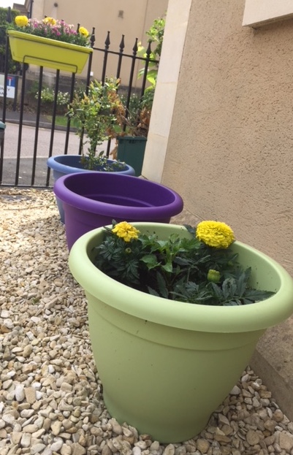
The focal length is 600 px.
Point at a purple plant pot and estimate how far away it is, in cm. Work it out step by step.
Location: (112, 201)
Edges: (61, 201), (181, 199)
Apparent size = √((181 - 61)² + (201 - 199)²) = 120 px
Actual size ≈ 39.6 cm
Depth = focal length × actual size / apparent size = 600 × 39.6 / 120 = 198.0 cm
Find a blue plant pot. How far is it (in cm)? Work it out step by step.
Location: (73, 168)
Edges: (52, 174), (132, 167)
Apparent size = √((132 - 52)² + (174 - 167)²) = 80 px
Actual size ≈ 31.9 cm
Depth = focal length × actual size / apparent size = 600 × 31.9 / 80 = 239.2 cm
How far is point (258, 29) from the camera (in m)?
1.808
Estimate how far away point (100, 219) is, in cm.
180.8
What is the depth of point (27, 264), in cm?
204.4
